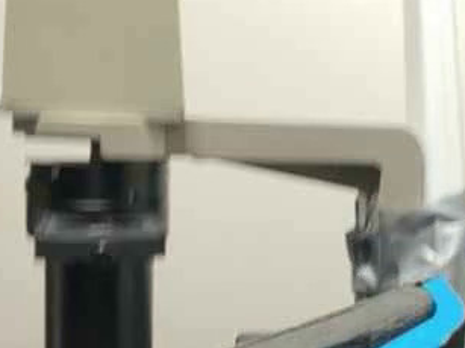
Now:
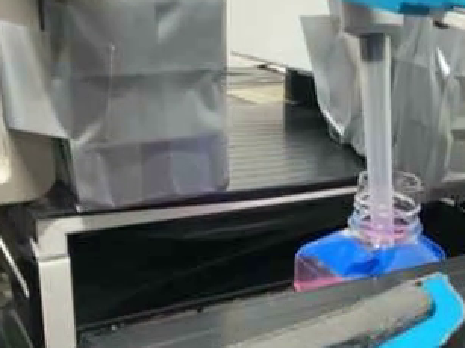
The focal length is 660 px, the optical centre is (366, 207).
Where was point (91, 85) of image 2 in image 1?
out of view
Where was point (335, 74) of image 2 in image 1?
out of view
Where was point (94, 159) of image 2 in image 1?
out of view
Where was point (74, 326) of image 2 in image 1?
out of view
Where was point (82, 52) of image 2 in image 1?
out of view
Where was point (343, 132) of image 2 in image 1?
out of view
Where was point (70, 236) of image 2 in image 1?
out of view
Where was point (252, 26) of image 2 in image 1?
out of view
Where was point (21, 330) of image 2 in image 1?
out of view
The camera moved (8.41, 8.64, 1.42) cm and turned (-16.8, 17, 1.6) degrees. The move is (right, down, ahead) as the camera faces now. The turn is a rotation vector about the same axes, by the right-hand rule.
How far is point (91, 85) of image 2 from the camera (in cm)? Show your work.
Match in image 1: out of view, so can't triangulate
Depth by eye ≈ 33.6 cm
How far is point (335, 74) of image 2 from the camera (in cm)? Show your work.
Match in image 1: out of view, so can't triangulate
Depth by eye ≈ 55.2 cm
